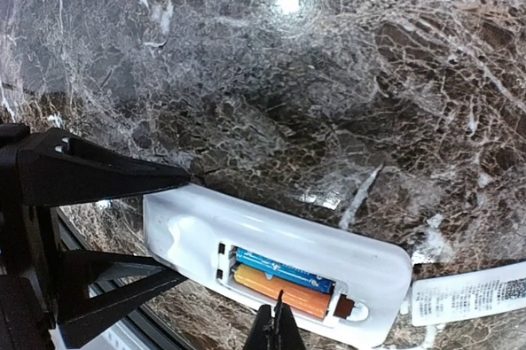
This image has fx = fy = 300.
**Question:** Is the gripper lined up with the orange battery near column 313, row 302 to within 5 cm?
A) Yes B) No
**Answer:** A

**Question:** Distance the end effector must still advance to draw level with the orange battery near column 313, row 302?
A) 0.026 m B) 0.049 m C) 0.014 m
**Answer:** C

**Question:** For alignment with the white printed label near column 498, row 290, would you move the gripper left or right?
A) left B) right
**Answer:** B

